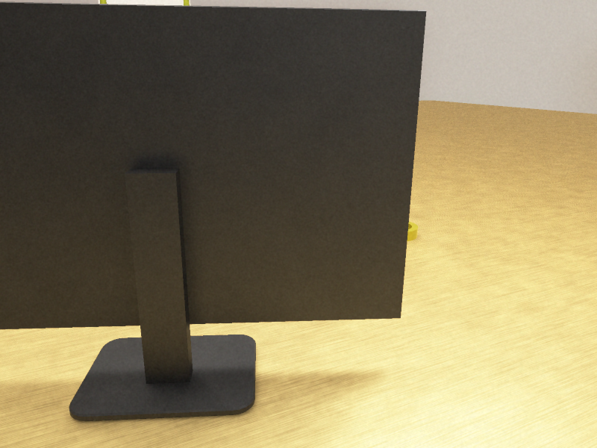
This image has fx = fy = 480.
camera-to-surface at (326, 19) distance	20.3 in
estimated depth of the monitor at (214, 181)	22.1 in
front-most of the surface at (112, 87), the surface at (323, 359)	The surface at (112, 87)
